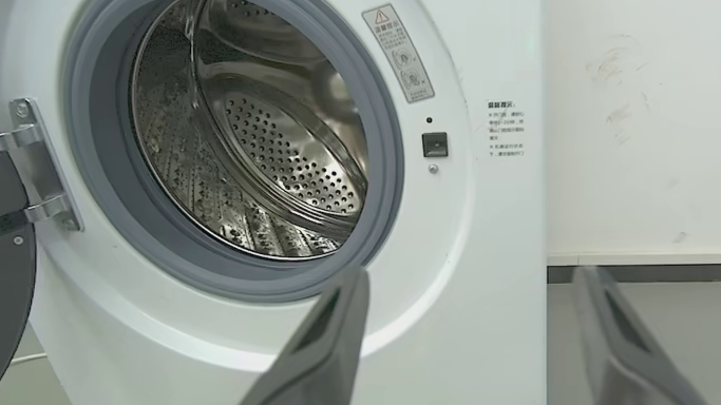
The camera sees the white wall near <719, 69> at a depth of 86.1 cm.
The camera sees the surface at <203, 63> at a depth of 93.4 cm.
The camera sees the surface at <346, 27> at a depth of 46.2 cm.
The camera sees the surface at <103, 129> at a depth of 59.6 cm.
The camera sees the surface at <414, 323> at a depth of 52.4 cm.
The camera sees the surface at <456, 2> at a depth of 40.4 cm.
